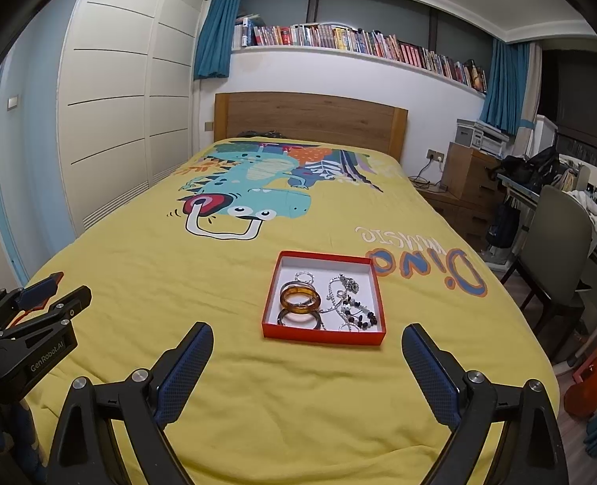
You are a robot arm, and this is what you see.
(1) I want the depth gap: how far behind the spot at 448,248 is the spot at 463,147 in metres? Digits only.
Solution: 0.83
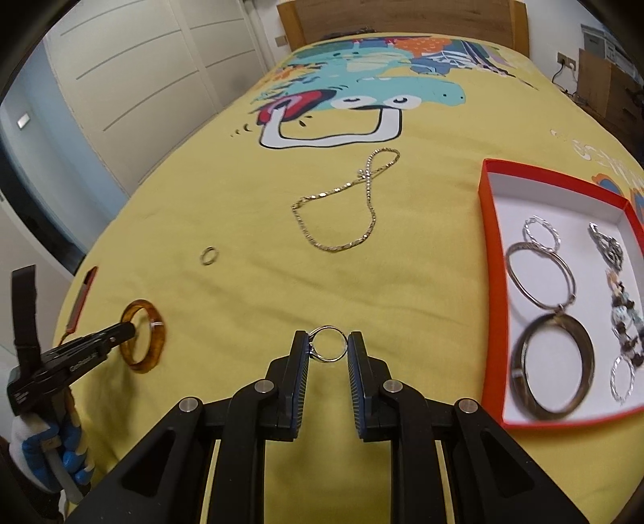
(2) I want the depth gap: how far behind the spot at 278,396 is the spot at 372,277 in metres? Digits only.
Solution: 0.11
